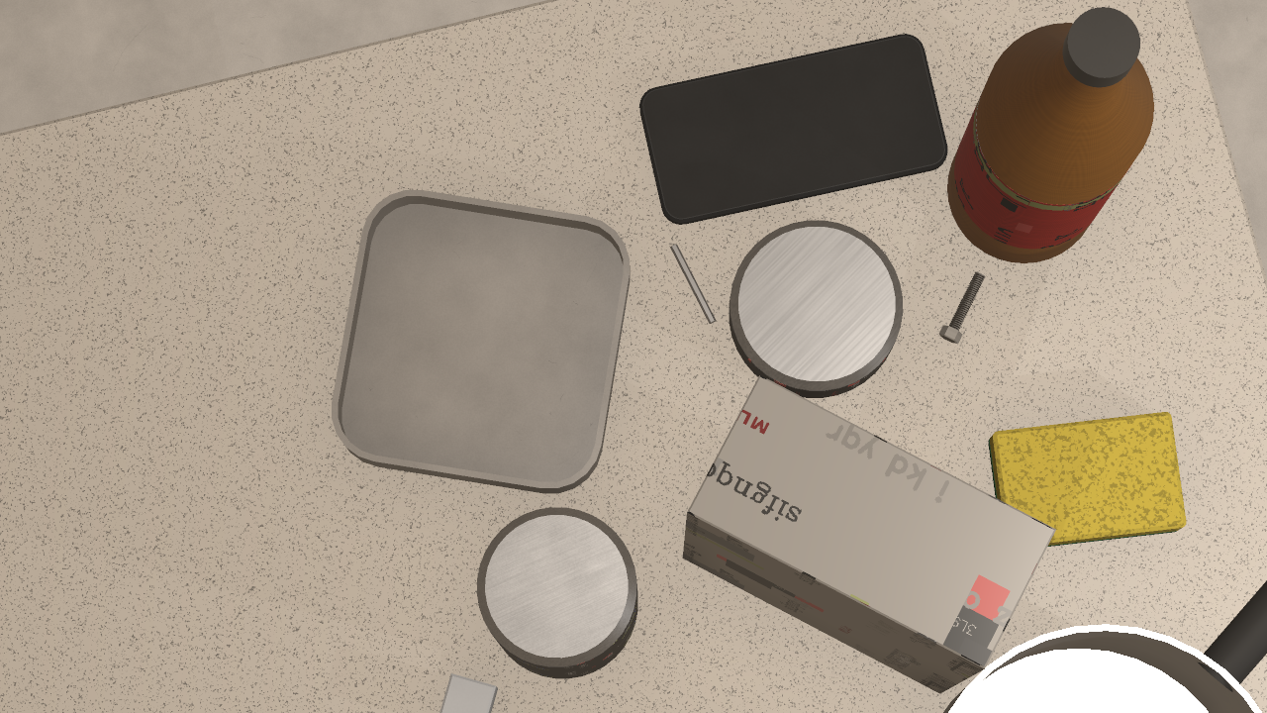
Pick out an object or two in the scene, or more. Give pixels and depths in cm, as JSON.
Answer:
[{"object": "phone", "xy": [793, 129], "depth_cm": 164.1}]

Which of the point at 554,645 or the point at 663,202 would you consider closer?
the point at 554,645

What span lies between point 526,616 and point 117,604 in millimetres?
234

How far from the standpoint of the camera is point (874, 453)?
4.595 feet

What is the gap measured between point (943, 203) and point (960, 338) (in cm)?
7.0

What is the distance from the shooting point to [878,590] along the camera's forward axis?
4.566 ft

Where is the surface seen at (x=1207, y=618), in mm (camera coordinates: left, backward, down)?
(-283, -1611, 129)

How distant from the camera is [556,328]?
1.632 metres

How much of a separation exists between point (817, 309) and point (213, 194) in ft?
1.019

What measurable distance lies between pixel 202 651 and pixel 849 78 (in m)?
0.431

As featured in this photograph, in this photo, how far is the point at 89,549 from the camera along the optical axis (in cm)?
162.0

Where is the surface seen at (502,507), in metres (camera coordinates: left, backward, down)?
(0.065, -1.621, 0.075)

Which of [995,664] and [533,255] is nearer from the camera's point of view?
[995,664]

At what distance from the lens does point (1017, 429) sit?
1.602m

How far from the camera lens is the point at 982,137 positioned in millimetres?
1480

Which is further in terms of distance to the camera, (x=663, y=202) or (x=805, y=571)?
(x=663, y=202)

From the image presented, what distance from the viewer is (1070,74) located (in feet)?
4.480

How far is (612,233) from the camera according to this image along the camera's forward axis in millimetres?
1618
